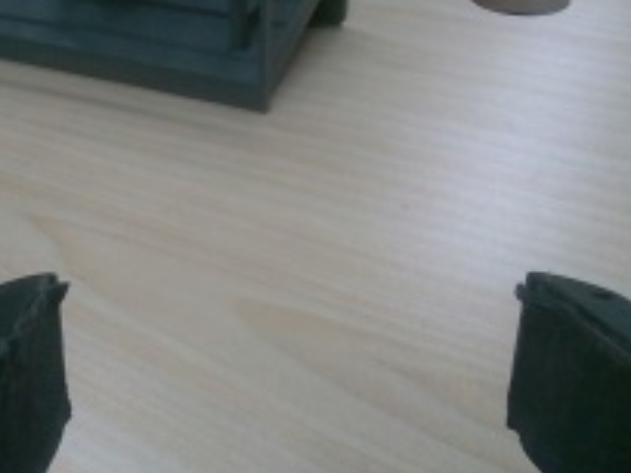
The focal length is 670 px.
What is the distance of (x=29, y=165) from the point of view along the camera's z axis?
24.9 centimetres

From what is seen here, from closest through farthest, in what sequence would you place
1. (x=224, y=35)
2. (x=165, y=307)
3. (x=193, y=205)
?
(x=165, y=307), (x=193, y=205), (x=224, y=35)

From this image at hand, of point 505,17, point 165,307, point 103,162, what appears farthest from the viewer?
point 505,17

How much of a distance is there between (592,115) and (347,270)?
0.130 metres

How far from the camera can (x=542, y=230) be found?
22.4cm

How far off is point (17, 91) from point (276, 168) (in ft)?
0.444

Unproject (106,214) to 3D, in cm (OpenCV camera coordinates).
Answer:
(-7.3, -0.8, 22.7)

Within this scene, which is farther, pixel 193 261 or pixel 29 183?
pixel 29 183

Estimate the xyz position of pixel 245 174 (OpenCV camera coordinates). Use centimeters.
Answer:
(-2.6, -2.2, 24.5)

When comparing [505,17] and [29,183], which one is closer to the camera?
[29,183]

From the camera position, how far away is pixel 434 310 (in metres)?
0.196

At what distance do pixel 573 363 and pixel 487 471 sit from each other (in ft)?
0.259

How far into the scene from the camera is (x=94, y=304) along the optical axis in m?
0.195

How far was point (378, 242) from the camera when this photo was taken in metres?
0.219

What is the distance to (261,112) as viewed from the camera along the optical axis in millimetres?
278

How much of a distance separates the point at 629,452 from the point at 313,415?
0.320 feet

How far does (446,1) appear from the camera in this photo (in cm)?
36.7

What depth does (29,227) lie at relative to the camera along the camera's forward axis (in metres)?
0.222

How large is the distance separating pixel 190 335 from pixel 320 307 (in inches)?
1.51

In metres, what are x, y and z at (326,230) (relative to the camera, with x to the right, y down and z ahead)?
(0.003, -0.002, 0.223)

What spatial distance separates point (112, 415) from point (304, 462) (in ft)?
0.166

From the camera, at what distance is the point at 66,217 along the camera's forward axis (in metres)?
0.226
